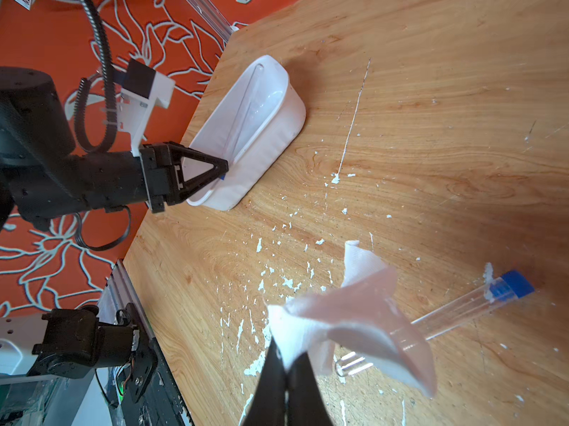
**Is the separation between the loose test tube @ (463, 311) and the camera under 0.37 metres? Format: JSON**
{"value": true}

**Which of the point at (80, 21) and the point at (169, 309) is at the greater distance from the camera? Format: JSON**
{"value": "point at (80, 21)"}

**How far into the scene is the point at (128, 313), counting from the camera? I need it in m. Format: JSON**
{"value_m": 0.520}

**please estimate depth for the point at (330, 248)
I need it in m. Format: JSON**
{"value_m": 0.275}

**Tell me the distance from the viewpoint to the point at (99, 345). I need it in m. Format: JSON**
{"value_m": 0.414}

